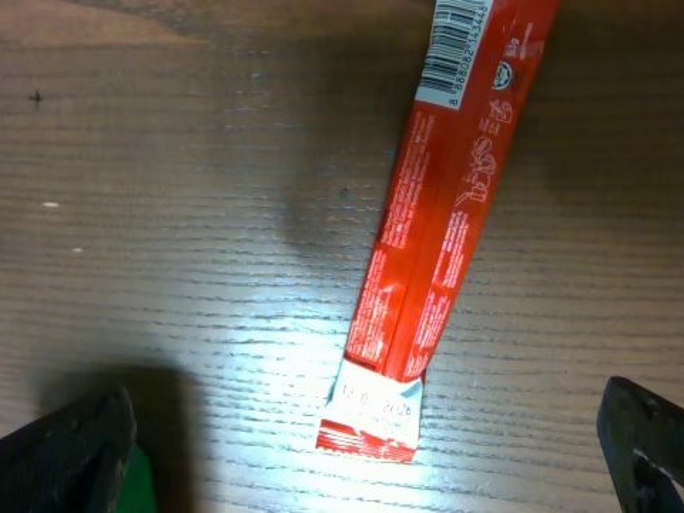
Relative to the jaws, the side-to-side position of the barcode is 24 millimeters right.
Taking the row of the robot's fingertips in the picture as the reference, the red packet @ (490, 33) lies above it.
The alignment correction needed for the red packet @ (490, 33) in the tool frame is 37 millimeters right and 74 millimeters up.
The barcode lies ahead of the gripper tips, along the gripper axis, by 70 millimeters.
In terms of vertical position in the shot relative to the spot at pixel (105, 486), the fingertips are further up.
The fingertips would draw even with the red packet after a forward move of 71 millimeters.
